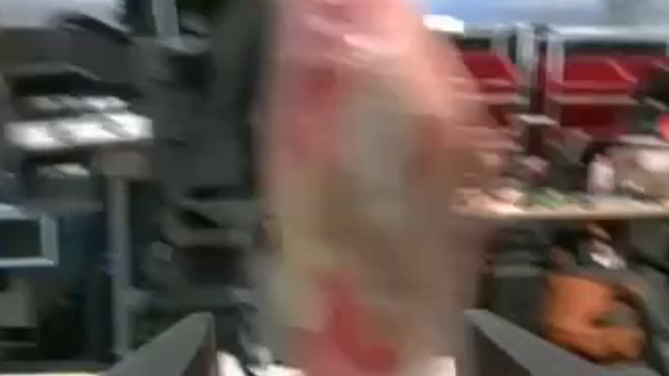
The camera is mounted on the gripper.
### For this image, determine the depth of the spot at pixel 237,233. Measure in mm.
302 millimeters.

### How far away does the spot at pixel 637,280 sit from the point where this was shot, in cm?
295.0 centimeters.

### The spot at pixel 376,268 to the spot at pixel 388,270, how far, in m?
0.002 meters.

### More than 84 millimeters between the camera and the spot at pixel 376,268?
Yep.

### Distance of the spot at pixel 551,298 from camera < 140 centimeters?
Nope.

